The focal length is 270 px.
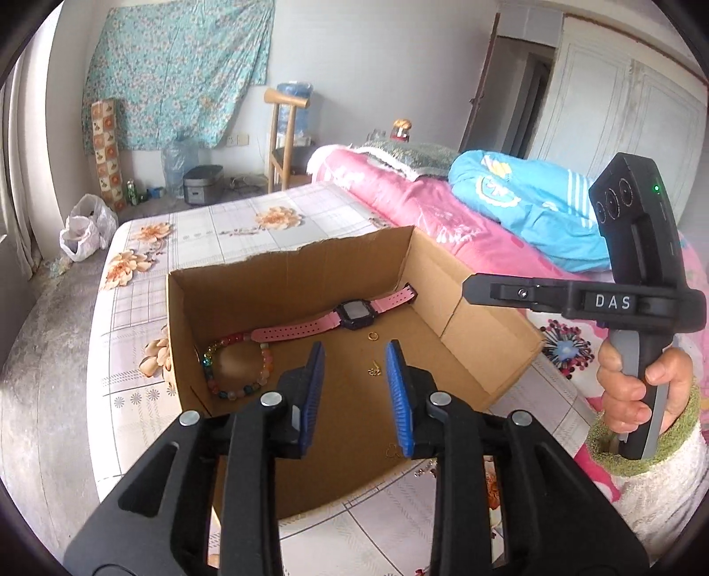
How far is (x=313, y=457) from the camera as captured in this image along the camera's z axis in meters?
0.212

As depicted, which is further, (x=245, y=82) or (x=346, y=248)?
(x=245, y=82)

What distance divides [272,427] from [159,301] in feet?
1.171

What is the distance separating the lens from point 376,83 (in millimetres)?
1849

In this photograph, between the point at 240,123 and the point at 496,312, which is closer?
the point at 496,312

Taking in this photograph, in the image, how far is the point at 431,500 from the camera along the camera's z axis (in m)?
0.190

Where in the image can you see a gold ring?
(373, 336)

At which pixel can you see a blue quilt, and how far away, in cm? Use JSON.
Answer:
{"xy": [531, 200], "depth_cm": 59.8}

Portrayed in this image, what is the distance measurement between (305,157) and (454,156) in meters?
0.618

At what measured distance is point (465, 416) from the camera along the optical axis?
0.068m

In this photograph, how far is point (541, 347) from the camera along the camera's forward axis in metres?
0.215

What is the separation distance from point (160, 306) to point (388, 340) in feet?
1.041

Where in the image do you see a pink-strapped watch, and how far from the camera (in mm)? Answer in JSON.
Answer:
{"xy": [354, 312], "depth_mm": 343}

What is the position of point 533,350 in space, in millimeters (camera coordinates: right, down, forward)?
(180, 70, 228)

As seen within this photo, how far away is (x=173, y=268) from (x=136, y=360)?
0.594 feet

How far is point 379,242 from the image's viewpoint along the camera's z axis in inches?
12.97

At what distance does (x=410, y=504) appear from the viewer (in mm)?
186

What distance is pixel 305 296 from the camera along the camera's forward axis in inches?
12.36

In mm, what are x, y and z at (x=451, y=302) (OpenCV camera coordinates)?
(117, 25, 320)

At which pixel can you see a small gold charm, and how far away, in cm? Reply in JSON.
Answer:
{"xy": [374, 371], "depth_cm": 29.8}

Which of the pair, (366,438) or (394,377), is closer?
(394,377)

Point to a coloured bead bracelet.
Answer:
(239, 367)

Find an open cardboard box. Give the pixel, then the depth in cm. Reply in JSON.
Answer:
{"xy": [288, 261], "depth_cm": 27.3}
